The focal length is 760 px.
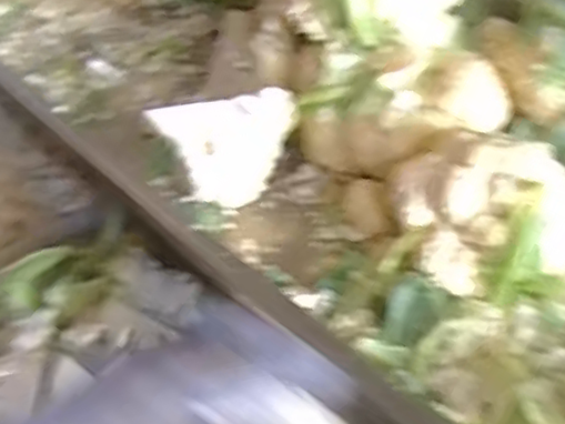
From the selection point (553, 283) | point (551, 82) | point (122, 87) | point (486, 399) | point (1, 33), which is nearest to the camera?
point (486, 399)

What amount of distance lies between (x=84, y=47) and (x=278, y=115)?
35.8 cm

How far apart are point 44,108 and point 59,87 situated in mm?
93

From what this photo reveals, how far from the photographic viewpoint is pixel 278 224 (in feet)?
2.14

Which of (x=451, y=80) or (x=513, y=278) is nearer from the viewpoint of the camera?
(x=513, y=278)

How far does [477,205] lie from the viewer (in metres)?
0.53

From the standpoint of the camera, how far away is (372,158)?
620 millimetres

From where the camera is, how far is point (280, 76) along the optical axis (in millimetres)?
705

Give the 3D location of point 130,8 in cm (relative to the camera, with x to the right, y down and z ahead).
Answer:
(-19.5, -26.1, 97.4)

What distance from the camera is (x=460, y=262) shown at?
53.3 cm

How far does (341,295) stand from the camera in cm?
56.3

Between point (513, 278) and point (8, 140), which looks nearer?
point (513, 278)

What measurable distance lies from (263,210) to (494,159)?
8.52 inches

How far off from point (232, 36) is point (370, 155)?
0.22 metres

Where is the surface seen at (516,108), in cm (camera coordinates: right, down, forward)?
(19.8, -8.8, 63.6)

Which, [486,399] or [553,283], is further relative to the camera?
[553,283]

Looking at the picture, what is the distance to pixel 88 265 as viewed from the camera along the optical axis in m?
0.74

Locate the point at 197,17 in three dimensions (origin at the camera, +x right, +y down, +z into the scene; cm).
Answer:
(-10.7, -24.5, 95.3)

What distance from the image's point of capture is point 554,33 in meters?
0.58

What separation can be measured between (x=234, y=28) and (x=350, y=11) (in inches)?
7.20

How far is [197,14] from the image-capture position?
3.157 feet

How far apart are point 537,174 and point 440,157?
7.1 centimetres

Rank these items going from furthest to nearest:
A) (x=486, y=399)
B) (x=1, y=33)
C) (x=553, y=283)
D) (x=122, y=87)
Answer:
(x=1, y=33) → (x=122, y=87) → (x=553, y=283) → (x=486, y=399)
